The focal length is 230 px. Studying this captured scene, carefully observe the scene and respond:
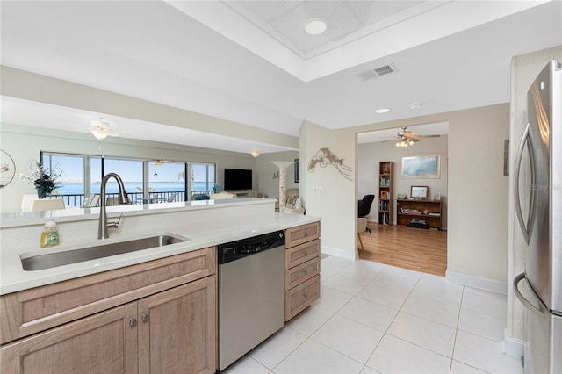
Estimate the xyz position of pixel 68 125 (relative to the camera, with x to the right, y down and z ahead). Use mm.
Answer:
(-4201, -1204, 4570)

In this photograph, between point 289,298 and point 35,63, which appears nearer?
point 289,298

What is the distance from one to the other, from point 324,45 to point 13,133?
654 centimetres

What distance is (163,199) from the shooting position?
7.30m

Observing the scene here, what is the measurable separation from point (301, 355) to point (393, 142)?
20.7ft

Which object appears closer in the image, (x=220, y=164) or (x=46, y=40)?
(x=46, y=40)

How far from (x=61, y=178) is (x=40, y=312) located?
21.4ft

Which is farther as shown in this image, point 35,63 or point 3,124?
point 3,124

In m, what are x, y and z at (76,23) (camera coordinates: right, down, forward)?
(-1.13, -0.90, 1.28)

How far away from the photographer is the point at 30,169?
16.0 ft

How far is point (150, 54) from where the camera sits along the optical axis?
61.8 inches

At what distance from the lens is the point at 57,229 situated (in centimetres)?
137

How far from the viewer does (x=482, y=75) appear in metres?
1.90

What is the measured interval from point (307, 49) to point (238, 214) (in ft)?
5.41

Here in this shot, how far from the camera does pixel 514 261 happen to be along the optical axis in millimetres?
1650

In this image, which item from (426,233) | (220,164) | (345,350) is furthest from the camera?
(220,164)

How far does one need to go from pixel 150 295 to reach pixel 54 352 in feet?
1.19

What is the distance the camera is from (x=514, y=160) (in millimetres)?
1658

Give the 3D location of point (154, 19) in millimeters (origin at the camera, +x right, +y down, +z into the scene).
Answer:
(-676, -891, 1233)

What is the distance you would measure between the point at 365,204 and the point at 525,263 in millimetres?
4444

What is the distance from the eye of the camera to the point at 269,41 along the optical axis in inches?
64.7

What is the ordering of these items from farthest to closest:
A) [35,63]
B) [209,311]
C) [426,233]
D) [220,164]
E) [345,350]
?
[220,164], [426,233], [35,63], [345,350], [209,311]

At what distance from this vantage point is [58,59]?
2.35 metres
